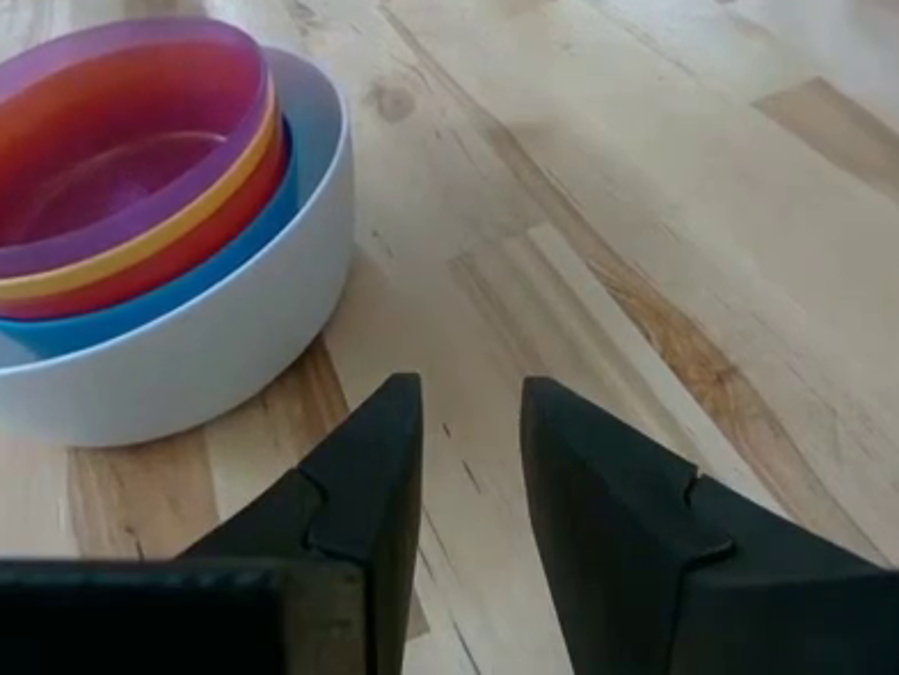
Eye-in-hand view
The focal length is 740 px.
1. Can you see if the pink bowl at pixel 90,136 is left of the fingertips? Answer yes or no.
Yes
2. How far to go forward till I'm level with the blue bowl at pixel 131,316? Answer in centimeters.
Approx. 9 centimeters
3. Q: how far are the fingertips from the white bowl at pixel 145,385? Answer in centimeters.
Approx. 12 centimeters
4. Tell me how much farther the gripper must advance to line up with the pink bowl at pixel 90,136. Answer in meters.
Approx. 0.18 meters
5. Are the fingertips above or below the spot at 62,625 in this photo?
Above
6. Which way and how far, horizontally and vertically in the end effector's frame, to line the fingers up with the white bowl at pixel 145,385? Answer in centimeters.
Left: 8 centimeters, down: 3 centimeters
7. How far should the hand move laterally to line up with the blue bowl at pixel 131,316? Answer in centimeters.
Left: 8 centimeters
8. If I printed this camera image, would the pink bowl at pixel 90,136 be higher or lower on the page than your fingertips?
Higher
